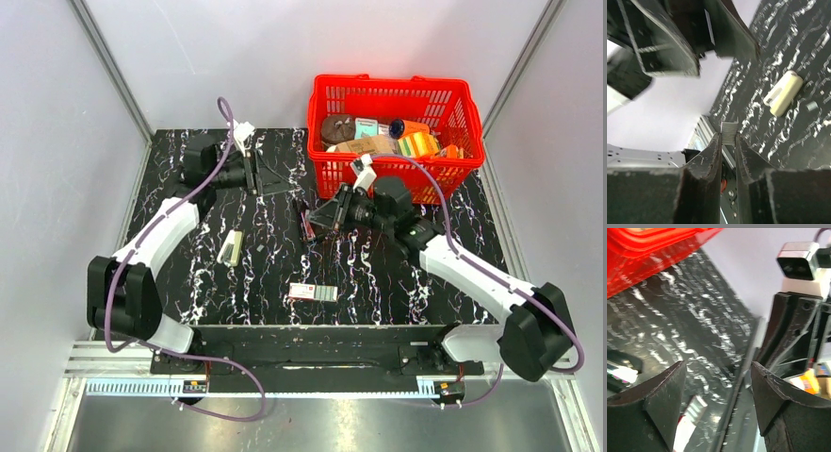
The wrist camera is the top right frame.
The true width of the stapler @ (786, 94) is 5.4 cm.
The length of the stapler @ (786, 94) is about 10.2 cm.
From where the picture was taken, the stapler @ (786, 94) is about 41.3 cm away.
